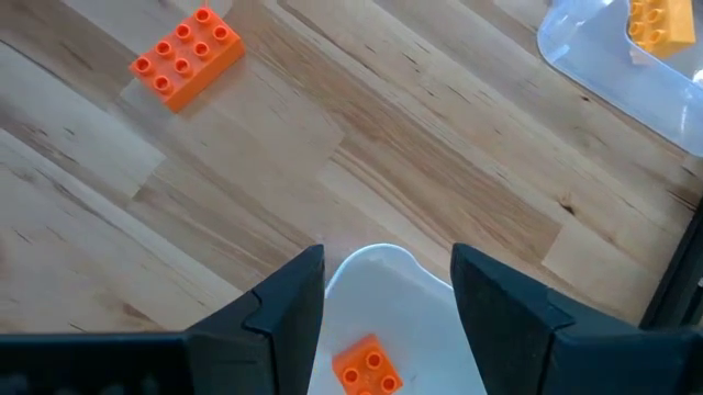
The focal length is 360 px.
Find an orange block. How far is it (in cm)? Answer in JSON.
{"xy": [179, 67], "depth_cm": 22.0}
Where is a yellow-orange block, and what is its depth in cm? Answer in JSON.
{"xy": [660, 29], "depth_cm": 25.7}
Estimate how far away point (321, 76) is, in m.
0.25
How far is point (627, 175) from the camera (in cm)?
27.7
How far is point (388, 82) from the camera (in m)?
0.26
